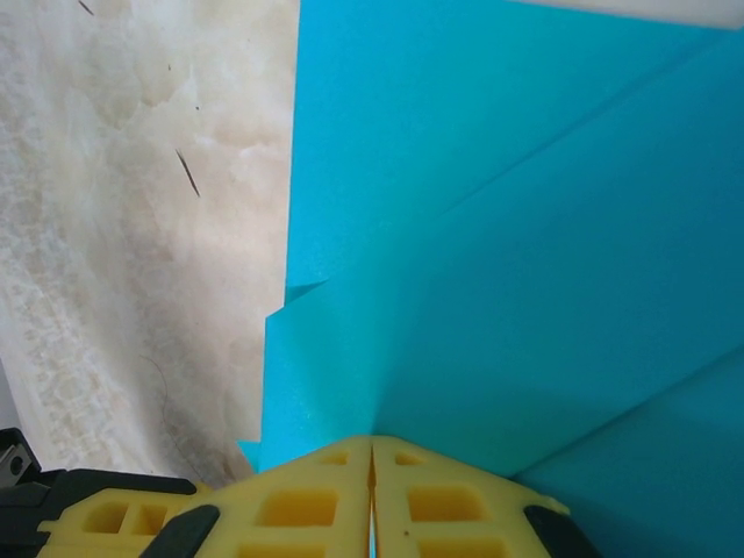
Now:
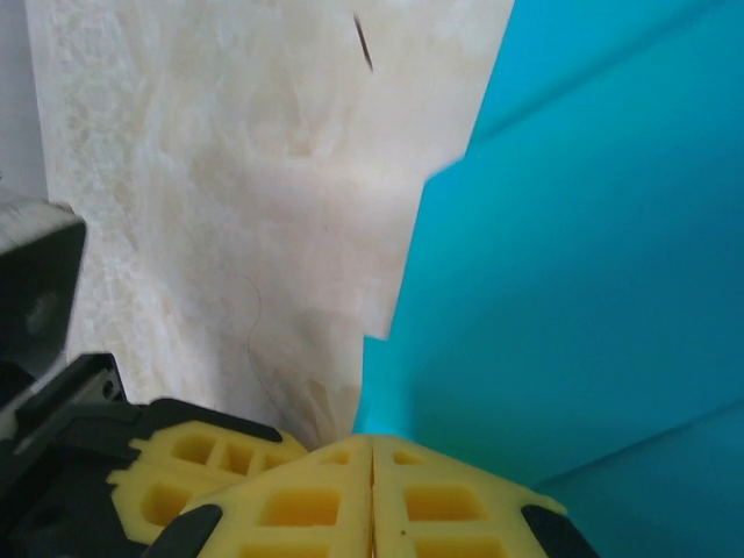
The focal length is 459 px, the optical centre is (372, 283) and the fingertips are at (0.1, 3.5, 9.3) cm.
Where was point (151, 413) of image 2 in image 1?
[60, 490]
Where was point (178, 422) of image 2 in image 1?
[88, 494]
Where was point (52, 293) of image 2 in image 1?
out of view
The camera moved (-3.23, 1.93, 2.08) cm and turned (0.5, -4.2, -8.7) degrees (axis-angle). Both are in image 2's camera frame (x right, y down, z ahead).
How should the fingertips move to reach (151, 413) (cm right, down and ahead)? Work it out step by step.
In image 1: (60, 490)
Lens distortion: small
With the camera's turn undone = (60, 490) rotated by (-0.5, 4.2, 8.7) degrees = (80, 440)
Parallax in x = 80 - 151 = -71 px
Pixels from centre = 80 - 372 = -292 px
Depth = (focal length × move right - pixels from centre × move ahead) / parallax = (459 × (-3.23) - (-292) × 2.08) / (-71) = (-1482.57 - (-607.36)) / (-71) = -875.21 / (-71) = 12.3 cm
Right of the camera = (x - centre x) × depth / focal length = (151 - 372) × 12.3 / 459 = -5.9 cm
Down from the camera = (y - centre y) × depth / focal length = (413 - 283) × 12.3 / 459 = 3.5 cm
Offset = (right, down, depth) - fingertips = (-5.9, 3.5, 12.3) - (0.1, 3.5, 9.3) = (-6.0, 0.0, 3.0) cm
Between the fingers? no
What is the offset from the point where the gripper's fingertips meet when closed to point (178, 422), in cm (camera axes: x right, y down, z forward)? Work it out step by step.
In image 1: (88, 494)
Lens distortion: small
With the camera's turn undone = (88, 494) rotated by (-0.5, 4.2, 8.7) degrees = (104, 448)
Parallax in x = 104 - 178 = -74 px
Pixels from centre = 104 - 372 = -268 px
Depth = (focal length × move right - pixels from centre × move ahead) / parallax = (459 × (-3.23) - (-268) × 2.08) / (-74) = (-1482.57 - (-557.44)) / (-74) = -925.13 / (-74) = 12.5 cm
Right of the camera = (x - centre x) × depth / focal length = (178 - 372) × 12.5 / 459 = -5.3 cm
Down from the camera = (y - centre y) × depth / focal length = (422 - 283) × 12.5 / 459 = 3.8 cm
Offset = (right, down, depth) - fingertips = (-5.3, 3.8, 12.5) - (0.1, 3.5, 9.3) = (-5.4, 0.3, 3.2) cm
Between the fingers? no
